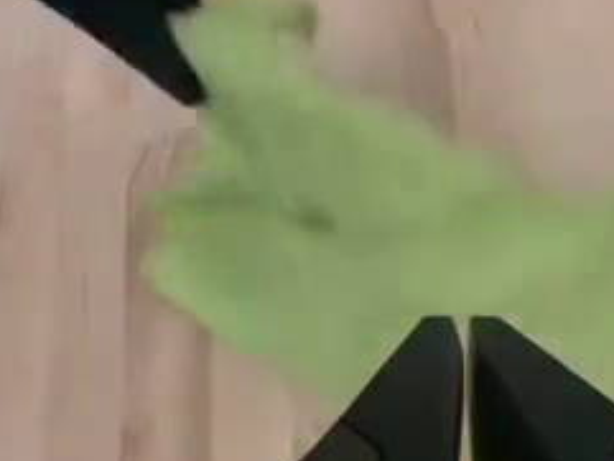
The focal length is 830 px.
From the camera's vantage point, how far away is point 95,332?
0.446 meters

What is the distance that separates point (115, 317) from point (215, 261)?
6.6 cm

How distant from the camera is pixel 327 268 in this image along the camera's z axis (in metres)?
0.393

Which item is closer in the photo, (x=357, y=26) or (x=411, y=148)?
(x=411, y=148)

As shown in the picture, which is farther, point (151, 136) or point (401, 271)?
point (151, 136)

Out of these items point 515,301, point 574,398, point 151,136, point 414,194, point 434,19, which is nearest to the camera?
point 574,398

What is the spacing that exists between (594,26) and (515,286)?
0.134 metres

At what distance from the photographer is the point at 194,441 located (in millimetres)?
398

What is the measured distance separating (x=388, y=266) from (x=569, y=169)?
3.68 inches

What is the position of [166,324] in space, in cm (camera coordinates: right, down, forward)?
(-6.9, 4.7, 42.8)

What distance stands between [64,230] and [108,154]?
5.0cm

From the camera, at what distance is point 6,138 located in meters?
0.529

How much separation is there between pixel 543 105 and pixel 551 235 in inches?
2.65

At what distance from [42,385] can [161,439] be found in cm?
8.4

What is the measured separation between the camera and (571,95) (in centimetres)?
37.3

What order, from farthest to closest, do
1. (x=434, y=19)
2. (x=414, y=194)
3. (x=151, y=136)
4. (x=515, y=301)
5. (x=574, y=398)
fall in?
1. (x=151, y=136)
2. (x=434, y=19)
3. (x=414, y=194)
4. (x=515, y=301)
5. (x=574, y=398)

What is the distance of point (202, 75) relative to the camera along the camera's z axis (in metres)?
0.235

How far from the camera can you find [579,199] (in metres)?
0.354

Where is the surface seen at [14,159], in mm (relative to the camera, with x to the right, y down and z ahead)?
(-176, -44, 520)

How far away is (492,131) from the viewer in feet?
1.262

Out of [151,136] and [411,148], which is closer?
[411,148]

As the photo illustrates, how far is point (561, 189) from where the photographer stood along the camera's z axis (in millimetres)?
360

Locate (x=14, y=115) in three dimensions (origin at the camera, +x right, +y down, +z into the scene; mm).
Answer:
(-181, -72, 535)
